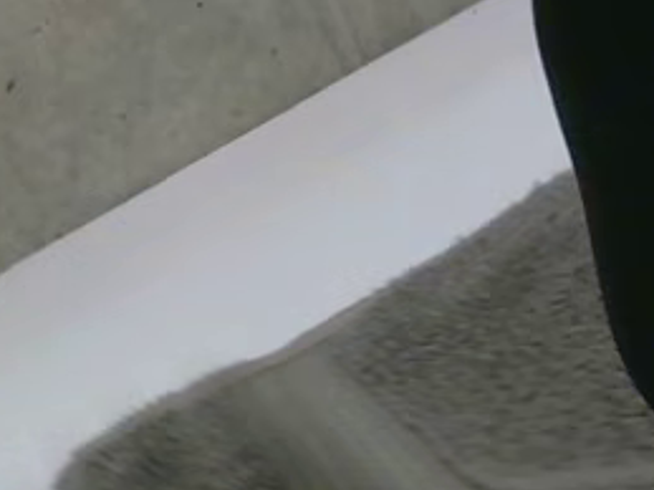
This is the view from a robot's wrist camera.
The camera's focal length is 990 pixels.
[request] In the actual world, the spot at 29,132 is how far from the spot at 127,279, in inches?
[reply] 5.8 in
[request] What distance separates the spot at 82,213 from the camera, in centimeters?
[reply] 62.5 cm
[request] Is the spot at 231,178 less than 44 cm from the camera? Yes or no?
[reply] no
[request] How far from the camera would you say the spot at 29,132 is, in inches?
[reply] 23.7 in
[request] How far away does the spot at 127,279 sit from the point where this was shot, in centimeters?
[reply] 51.6 cm
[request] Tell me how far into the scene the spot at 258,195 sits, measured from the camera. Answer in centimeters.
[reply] 54.4 cm
